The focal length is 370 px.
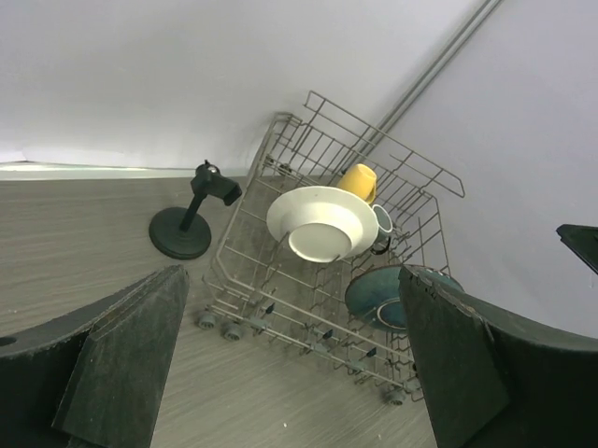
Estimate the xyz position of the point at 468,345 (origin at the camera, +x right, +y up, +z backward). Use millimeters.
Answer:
(41, -29, -89)

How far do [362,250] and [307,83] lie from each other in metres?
0.37

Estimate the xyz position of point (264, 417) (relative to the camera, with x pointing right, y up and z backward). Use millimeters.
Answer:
(-54, -294, -558)

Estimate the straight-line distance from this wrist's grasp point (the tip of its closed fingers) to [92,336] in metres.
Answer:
0.08

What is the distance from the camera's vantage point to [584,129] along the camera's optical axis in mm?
703

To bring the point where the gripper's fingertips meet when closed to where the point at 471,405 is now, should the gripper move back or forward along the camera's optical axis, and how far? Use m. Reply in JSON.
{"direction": "back", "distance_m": 0.061}

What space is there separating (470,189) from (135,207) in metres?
0.74

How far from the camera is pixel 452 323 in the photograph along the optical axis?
0.10m

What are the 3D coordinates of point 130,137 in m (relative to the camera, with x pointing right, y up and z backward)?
(-0.314, 0.164, -0.676)

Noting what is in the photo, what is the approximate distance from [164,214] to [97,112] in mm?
202

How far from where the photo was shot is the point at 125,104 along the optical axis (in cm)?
61.5

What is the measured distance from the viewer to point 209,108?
0.71m

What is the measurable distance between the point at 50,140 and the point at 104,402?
2.188 ft

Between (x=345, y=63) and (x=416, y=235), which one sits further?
(x=416, y=235)

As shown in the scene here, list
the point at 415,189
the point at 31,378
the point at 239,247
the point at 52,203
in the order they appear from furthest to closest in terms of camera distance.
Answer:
the point at 415,189, the point at 239,247, the point at 52,203, the point at 31,378

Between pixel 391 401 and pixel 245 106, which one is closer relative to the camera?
pixel 391 401

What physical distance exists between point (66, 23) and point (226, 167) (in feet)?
1.44

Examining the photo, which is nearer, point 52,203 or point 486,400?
point 486,400

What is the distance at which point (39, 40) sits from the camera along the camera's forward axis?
0.48m

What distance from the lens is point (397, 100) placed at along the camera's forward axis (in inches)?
38.23

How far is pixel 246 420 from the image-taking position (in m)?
0.54

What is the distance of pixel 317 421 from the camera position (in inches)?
23.45

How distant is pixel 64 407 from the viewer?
0.231ft

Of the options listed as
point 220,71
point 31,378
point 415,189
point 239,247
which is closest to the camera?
point 31,378

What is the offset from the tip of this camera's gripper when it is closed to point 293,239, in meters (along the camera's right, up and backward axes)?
(-0.008, -0.006, -0.518)

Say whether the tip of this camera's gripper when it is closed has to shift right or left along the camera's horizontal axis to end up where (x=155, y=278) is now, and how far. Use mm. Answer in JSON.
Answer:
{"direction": "left", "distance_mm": 44}

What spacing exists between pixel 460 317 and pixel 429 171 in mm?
923
